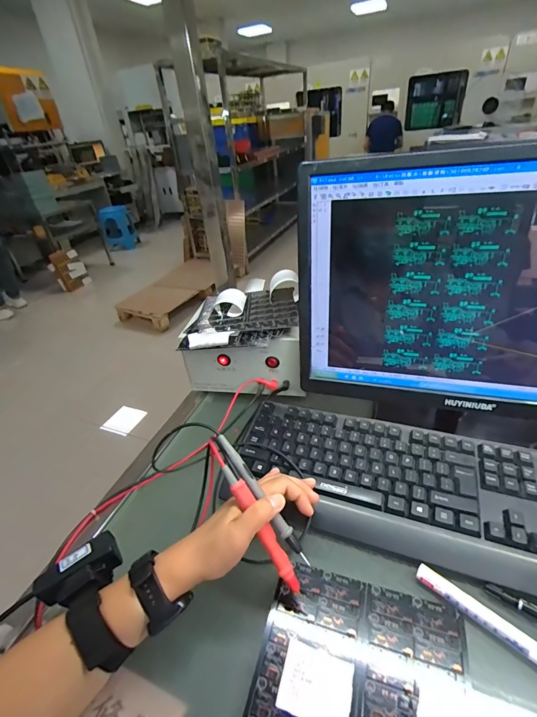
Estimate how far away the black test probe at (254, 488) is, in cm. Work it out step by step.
Edge pixels: (215, 436), (310, 567)
True size: about 15.2 cm
Size in pixels = sqrt((310 - 215)^2 + (567 - 436)^2) = 162 px
Focal length: about 340 px
Distance from the camera = focal length * true size / size in pixels = 340 * 15.2 / 162 = 31.9 cm
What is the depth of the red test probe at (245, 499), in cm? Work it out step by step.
Edge pixels: (213, 437), (300, 588)
True size: about 16.2 cm
Size in pixels = sqrt((300 - 213)^2 + (588 - 437)^2) = 174 px
Distance from the camera = focal length * true size / size in pixels = 340 * 16.2 / 174 = 31.7 cm
